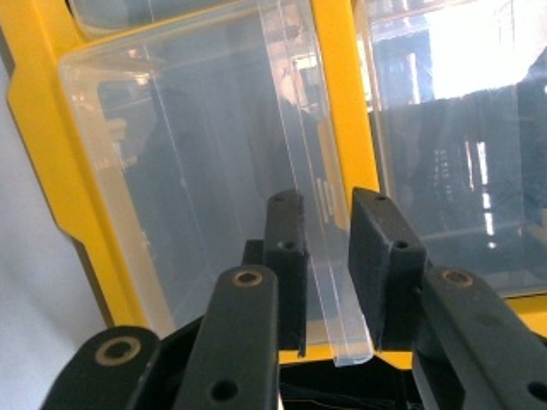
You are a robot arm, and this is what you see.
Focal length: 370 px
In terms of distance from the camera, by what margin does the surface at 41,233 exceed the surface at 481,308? roughly 7.5 centimeters
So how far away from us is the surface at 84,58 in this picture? roughly 10.4 centimeters
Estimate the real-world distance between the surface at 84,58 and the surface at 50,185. roughly 5.4 centimeters
